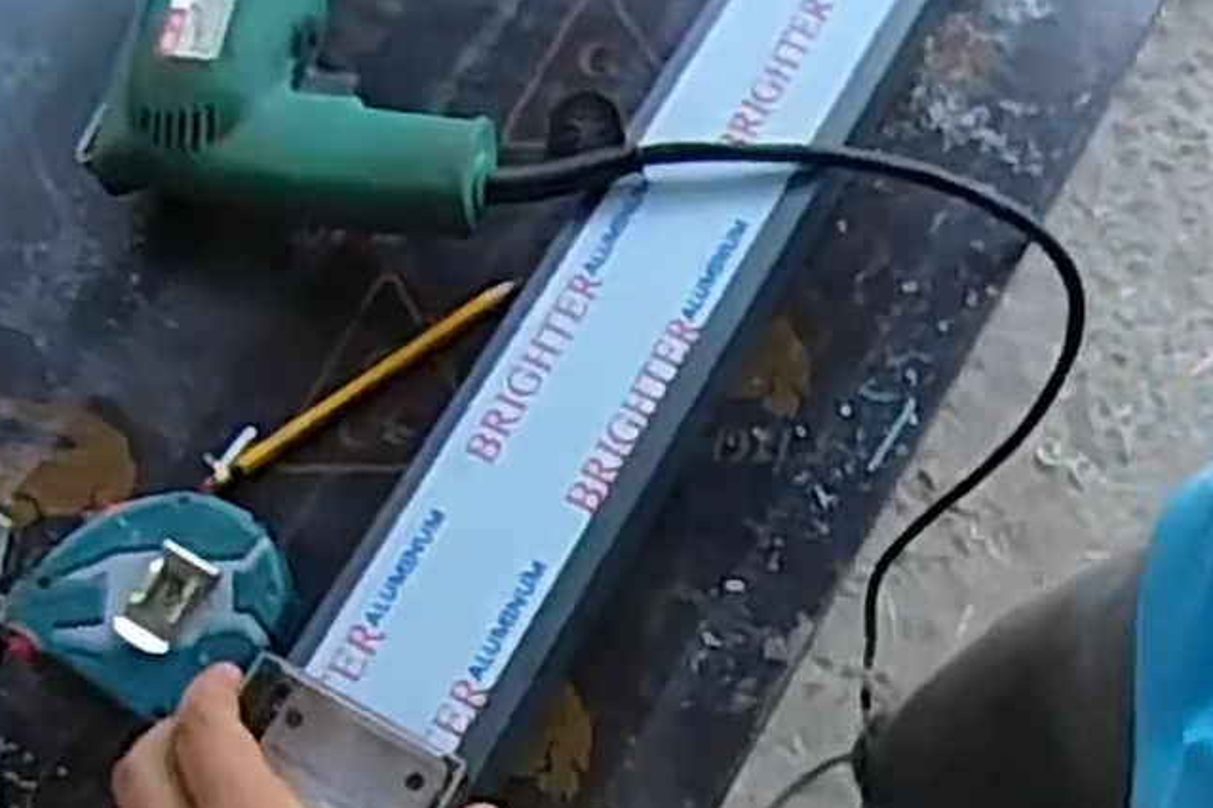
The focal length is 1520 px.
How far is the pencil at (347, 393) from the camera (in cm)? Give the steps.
Edges: (207, 486), (515, 280)
True span across the line of sight ~ 14.2 cm
Span in the image = sqrt((515 - 207)**2 + (486 - 280)**2) = 371 px
Depth = focal length * true span / span in the image = 1520 * 14.2 / 371 = 58.2 cm
